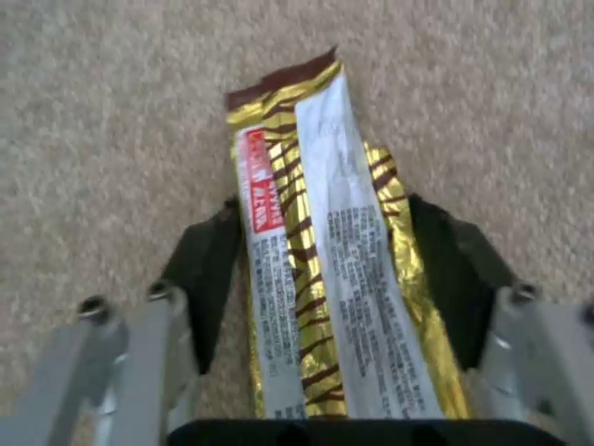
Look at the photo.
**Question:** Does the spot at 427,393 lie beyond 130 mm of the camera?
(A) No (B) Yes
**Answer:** (A)

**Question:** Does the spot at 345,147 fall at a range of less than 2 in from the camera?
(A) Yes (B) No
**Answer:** (B)

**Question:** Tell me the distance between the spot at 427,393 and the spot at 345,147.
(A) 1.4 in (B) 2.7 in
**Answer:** (B)

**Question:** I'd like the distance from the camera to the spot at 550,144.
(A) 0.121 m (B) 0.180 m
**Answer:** (A)

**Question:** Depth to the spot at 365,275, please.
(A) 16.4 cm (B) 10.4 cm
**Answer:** (B)

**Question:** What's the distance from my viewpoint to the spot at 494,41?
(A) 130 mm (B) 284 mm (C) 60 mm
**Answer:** (A)

